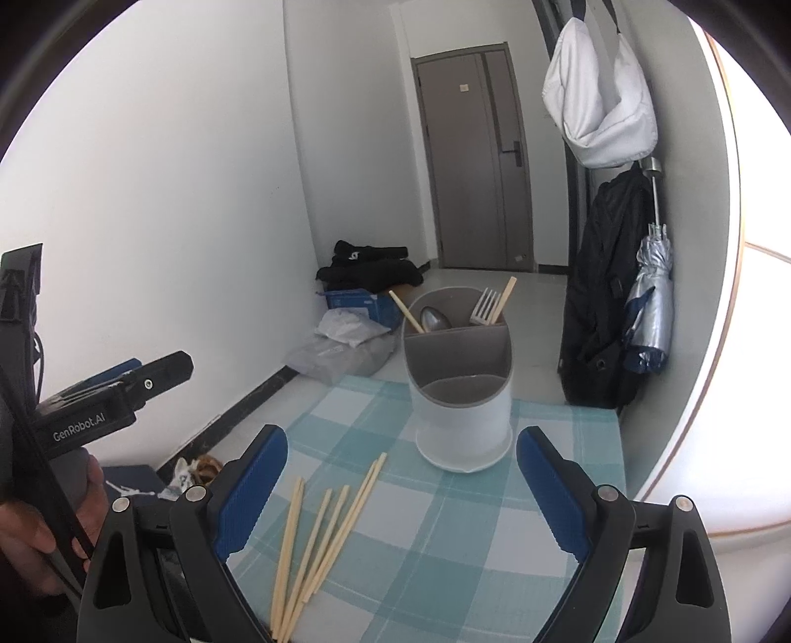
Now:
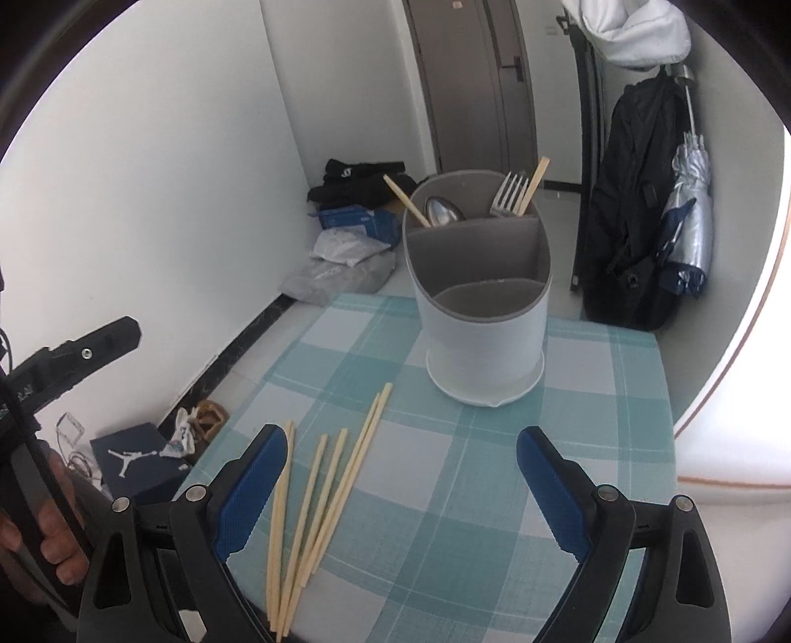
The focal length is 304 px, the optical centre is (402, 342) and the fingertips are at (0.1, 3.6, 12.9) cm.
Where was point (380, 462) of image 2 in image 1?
[374, 512]
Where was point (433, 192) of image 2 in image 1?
[427, 303]
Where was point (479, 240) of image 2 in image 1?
[459, 344]
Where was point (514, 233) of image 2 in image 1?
[487, 339]
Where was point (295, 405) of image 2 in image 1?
[305, 465]
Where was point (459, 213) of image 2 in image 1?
[446, 321]
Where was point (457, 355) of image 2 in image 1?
[439, 433]
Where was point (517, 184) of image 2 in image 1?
[492, 298]
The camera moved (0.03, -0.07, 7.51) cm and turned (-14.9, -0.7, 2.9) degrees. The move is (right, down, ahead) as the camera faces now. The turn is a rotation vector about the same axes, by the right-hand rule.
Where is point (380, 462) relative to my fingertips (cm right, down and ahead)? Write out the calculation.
In image 1: (374, 512)
Lens distortion: too large to triangulate
Depth by eye ≈ 23.8 cm
Right of the camera ≈ -1.8 cm
Down from the camera ≈ 9.9 cm
Offset = (right, down, depth) - fingertips = (-1.8, 9.9, 23.8) - (0.1, 3.6, 12.9) = (-1.9, 6.3, 10.9) cm
If I closed now, would that point be between the fingertips? no
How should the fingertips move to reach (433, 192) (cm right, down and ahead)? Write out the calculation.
In image 1: (427, 303)
Lens distortion: too large to triangulate
Depth by eye ≈ 23.0 cm
Right of the camera ≈ 2.6 cm
Down from the camera ≈ -12.5 cm
Offset = (right, down, depth) - fingertips = (2.6, -12.5, 23.0) - (0.1, 3.6, 12.9) = (2.5, -16.1, 10.1) cm
If I closed now, would that point be between the fingertips? no
